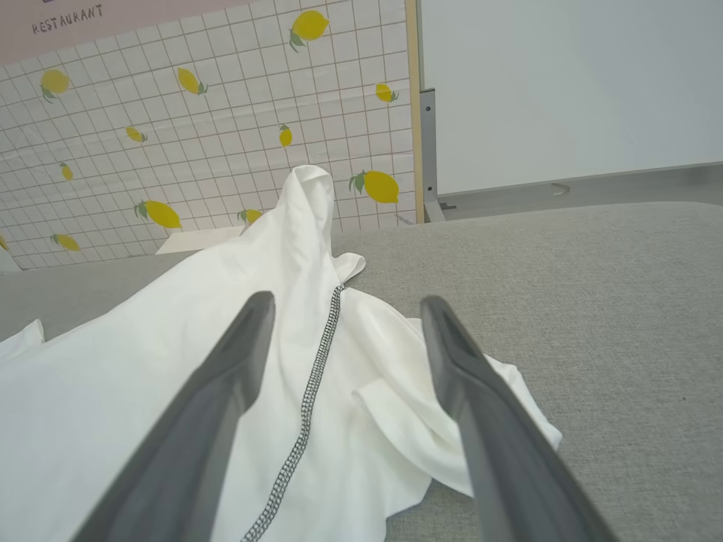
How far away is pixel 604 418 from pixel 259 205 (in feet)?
2.871

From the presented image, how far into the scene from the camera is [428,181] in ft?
3.573

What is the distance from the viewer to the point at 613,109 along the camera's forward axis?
39.20 inches

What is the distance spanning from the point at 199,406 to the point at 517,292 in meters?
0.292

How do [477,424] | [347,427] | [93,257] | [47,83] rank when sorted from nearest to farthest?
[477,424] → [347,427] → [47,83] → [93,257]

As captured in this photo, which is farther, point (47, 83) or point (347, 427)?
point (47, 83)

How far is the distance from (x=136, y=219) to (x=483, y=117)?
3.229 feet

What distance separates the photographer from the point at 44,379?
0.269 meters

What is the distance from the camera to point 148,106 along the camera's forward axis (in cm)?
80.8

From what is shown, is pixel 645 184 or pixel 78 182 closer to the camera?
pixel 78 182

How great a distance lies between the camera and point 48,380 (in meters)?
0.268

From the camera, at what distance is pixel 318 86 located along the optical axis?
789 millimetres

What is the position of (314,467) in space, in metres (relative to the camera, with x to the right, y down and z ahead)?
(-0.026, 0.110, 0.206)

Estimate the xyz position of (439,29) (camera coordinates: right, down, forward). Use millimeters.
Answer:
(187, -578, 892)

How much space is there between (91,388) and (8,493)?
7.8cm

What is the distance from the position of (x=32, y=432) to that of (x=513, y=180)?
3.833 ft

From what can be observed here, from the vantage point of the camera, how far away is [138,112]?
81.6cm

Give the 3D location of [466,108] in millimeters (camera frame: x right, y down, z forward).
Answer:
(278, -430, 999)

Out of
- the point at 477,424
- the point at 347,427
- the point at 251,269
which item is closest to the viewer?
the point at 477,424

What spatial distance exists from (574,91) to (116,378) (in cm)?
114.8

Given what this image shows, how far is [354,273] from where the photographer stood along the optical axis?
0.357 meters

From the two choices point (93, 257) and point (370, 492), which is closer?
point (370, 492)

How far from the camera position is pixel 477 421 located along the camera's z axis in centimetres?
7.3
